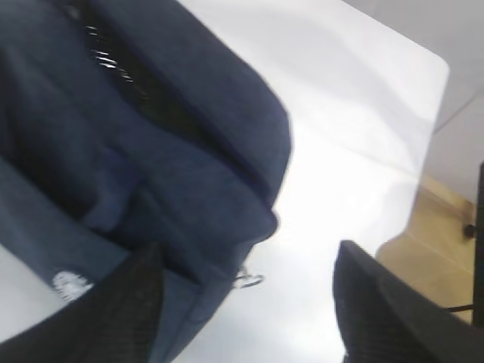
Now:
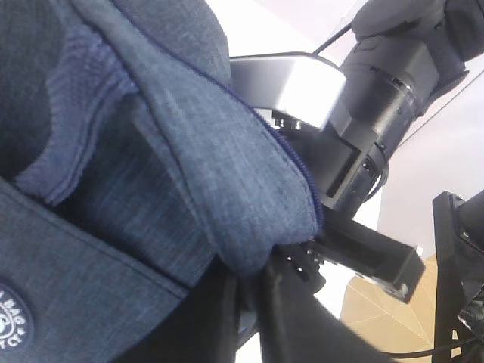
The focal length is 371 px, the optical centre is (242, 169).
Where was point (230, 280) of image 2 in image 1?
on the gripper
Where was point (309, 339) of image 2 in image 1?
on the gripper
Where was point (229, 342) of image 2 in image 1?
on the gripper
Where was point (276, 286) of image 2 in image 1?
on the gripper
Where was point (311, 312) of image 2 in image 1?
on the gripper
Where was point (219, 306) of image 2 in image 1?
on the gripper
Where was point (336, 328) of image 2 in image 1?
on the gripper
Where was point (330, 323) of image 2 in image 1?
on the gripper
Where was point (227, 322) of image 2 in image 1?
on the gripper
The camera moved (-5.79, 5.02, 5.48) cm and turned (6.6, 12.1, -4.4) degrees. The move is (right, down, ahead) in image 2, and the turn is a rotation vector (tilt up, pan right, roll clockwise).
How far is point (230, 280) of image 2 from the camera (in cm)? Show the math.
Match in image 1: it moves with the camera, so can't triangulate
Depth ≈ 9.1 cm
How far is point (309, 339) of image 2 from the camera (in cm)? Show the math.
Match in image 1: it moves with the camera, so can't triangulate
Depth ≈ 6.7 cm
